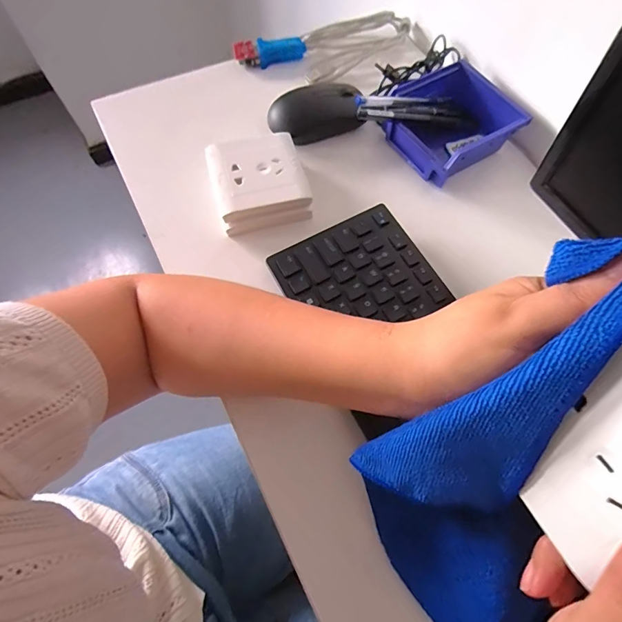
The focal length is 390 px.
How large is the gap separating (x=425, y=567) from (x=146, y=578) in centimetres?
24.5

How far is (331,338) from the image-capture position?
0.225 meters

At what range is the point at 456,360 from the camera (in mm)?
186

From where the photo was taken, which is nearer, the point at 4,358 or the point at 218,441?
the point at 4,358

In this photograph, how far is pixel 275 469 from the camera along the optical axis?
310mm

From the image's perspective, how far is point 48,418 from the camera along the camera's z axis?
7.89 inches

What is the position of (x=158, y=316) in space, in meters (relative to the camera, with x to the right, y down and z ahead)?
(-0.103, 0.004, 0.267)

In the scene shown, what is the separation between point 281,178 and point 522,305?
0.260 m

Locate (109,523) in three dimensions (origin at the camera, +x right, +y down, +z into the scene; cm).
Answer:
(-19.4, 20.4, 38.1)

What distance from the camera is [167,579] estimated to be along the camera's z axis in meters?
0.360

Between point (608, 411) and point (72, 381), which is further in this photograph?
point (72, 381)

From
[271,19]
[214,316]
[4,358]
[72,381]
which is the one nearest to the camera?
[4,358]

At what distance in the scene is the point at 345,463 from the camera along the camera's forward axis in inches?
12.28

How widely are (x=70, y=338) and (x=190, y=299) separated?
0.073m

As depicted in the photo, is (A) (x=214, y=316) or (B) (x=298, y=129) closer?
(A) (x=214, y=316)

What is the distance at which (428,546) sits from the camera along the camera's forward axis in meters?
0.253

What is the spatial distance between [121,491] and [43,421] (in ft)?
0.941

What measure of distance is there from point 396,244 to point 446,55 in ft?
0.894

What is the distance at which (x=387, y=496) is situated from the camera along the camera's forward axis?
0.874 ft

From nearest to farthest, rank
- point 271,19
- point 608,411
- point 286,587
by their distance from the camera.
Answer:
1. point 608,411
2. point 286,587
3. point 271,19

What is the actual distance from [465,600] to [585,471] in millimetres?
126

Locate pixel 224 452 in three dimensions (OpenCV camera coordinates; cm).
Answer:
(-10.6, 17.2, 48.2)

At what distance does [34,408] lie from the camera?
7.56 inches
